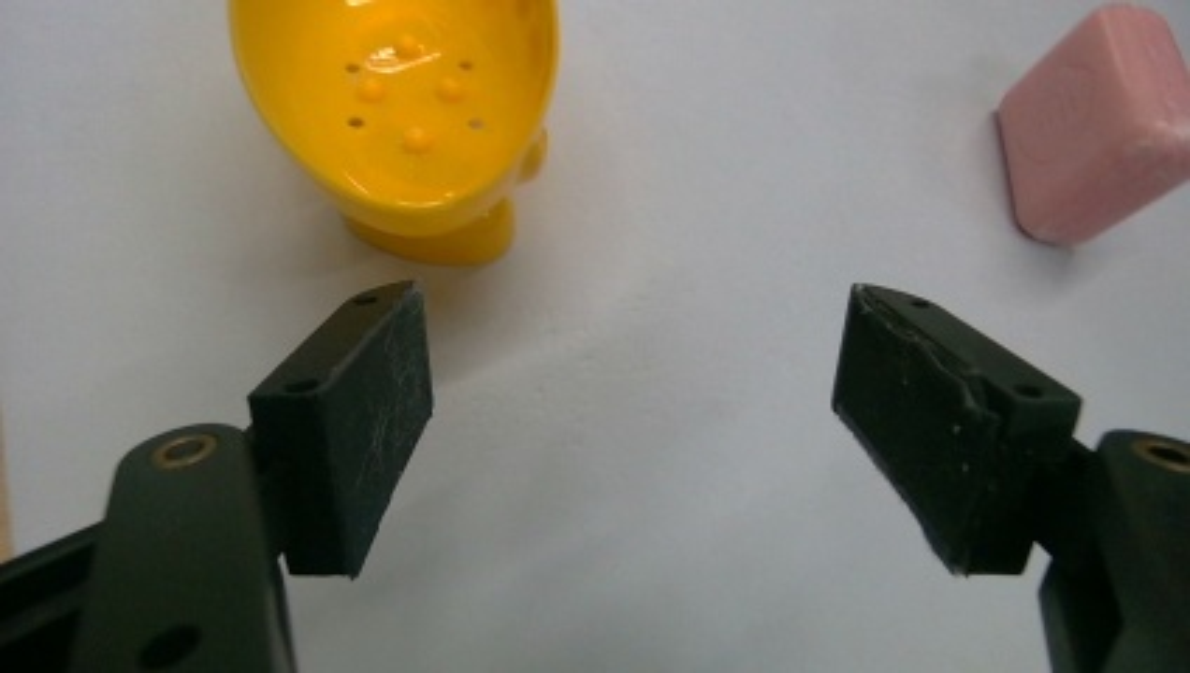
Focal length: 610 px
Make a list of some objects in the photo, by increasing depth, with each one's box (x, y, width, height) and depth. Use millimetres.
- yellow plastic soap dish: [230, 0, 329, 264]; 165 mm
- pink soap bar: [996, 6, 194, 238]; 203 mm

